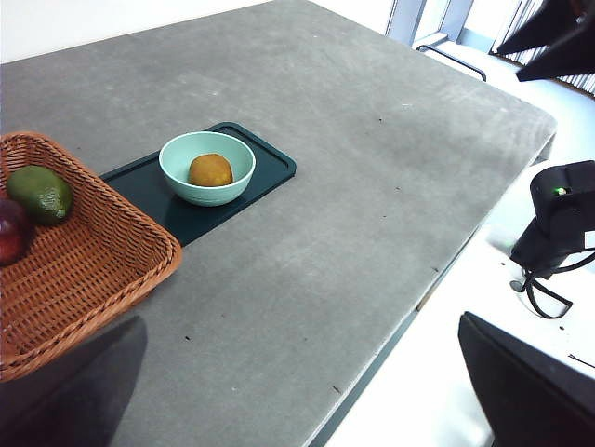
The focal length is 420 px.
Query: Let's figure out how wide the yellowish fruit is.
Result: approx. 53mm
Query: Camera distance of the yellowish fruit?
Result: approx. 543mm
